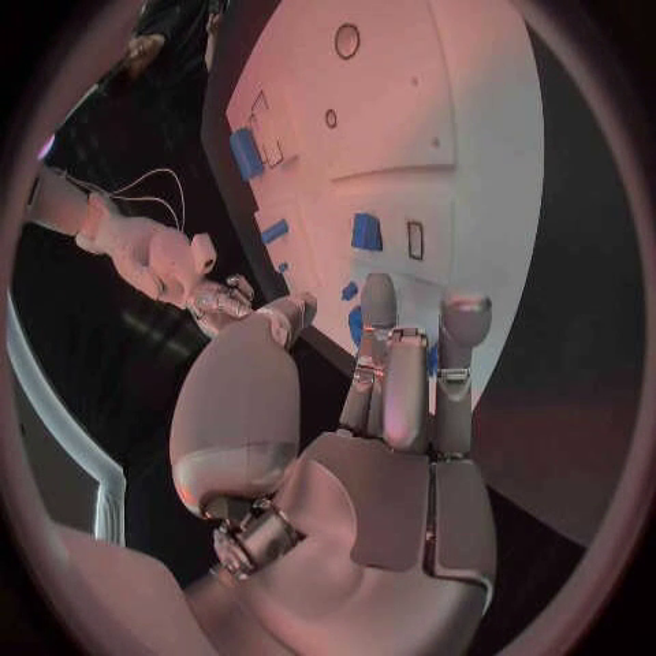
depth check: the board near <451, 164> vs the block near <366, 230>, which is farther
The block lies farther out.
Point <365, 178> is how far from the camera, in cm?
Somewhere near 12.9 cm.
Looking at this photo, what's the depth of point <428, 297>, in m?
Depth: 0.145 m.
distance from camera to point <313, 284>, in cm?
Estimated at 29.7 cm.
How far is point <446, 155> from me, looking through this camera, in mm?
It's 74 mm away.
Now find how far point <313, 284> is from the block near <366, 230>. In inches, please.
My estimate is 6.7 in.
